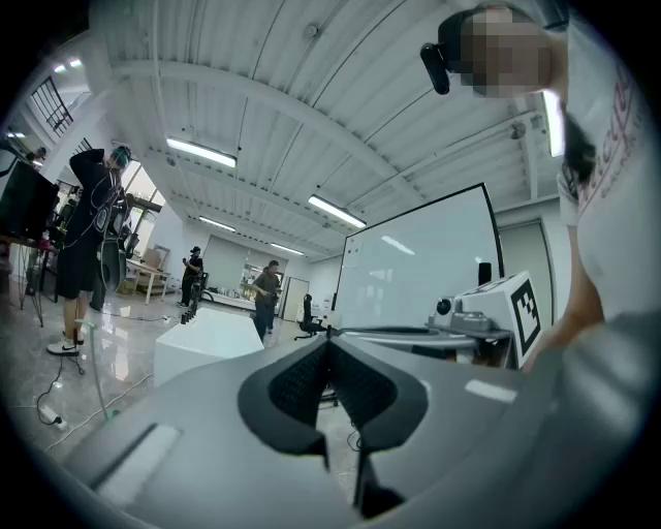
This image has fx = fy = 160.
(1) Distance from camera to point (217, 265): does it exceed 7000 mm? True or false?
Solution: False
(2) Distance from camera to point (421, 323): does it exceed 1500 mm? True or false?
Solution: False
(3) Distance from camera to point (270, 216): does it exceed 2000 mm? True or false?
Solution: True
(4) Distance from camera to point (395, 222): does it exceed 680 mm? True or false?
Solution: True
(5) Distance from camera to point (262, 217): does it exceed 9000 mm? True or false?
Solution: False
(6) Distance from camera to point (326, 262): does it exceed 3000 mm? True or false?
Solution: True
